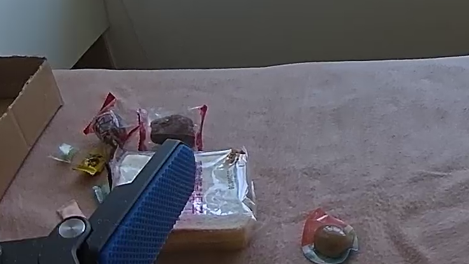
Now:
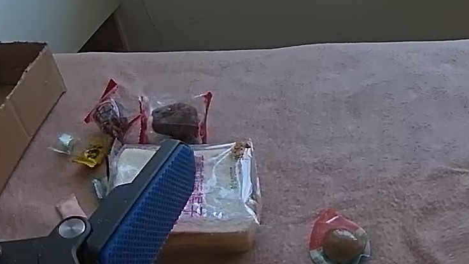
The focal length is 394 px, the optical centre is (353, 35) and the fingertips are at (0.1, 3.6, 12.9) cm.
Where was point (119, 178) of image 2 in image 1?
[120, 180]
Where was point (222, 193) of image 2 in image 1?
[219, 193]
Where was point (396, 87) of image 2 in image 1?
[376, 101]
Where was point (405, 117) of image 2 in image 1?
[386, 127]
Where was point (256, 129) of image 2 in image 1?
[247, 139]
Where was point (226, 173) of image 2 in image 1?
[222, 176]
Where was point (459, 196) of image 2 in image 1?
[439, 196]
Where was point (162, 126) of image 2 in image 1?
[160, 136]
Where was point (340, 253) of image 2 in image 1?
[330, 247]
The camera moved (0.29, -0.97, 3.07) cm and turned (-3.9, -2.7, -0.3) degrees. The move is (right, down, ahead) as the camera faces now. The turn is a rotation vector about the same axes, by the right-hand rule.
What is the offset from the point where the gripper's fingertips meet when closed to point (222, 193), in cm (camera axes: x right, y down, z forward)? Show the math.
Match in image 1: (219, 193)
Lens distortion: large, but it has little effect on this depth
Corrected for the turn = (219, 193) rotated by (3.9, 2.7, 0.3) degrees = (242, 160)
Shift in y = 160 − 193 = -33 px
Pixels from centre = 160 − 35 = 125 px
Depth = (focal length × move down − pixels from centre × move ahead) ÷ shift = (394 × (-0.97) − 125 × 3.07) ÷ (-33) = (-382.18 − 383.75) ÷ (-33) = -765.93 ÷ (-33) = 23.2 cm
Right of the camera ≈ -8.5 cm
Down from the camera ≈ 10.3 cm
From the fingertips = (right, down, depth) − fingertips = (-8.5, 10.3, 23.2) − (0.1, 3.6, 12.9) = (-8.6, 6.7, 10.3) cm
Between the fingers? no
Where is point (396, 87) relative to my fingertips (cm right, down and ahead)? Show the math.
Match in image 1: (376, 101)
Lens distortion: small
Corrected for the turn = (376, 101) rotated by (3.9, 2.7, 0.3) degrees = (394, 74)
Shift in y = 74 − 87 = -13 px
Pixels from centre = 74 − 35 = 39 px
Depth = (focal length × move down − pixels from centre × move ahead) ÷ shift = (394 × (-0.97) − 39 × 3.07) ÷ (-13) = (-382.18 − 119.73) ÷ (-13) = -501.91 ÷ (-13) = 38.6 cm
Right of the camera = (x − centre x) × depth ÷ focal length = (396 − 353) × 38.6 ÷ 394 = 4.2 cm
Down from the camera = (y − centre y) × depth ÷ focal length = (87 − 35) × 38.6 ÷ 394 = 5.1 cm
From the fingertips = (right, down, depth) − fingertips = (4.2, 5.1, 38.6) − (0.1, 3.6, 12.9) = (4.1, 1.5, 25.7) cm
Between the fingers? no
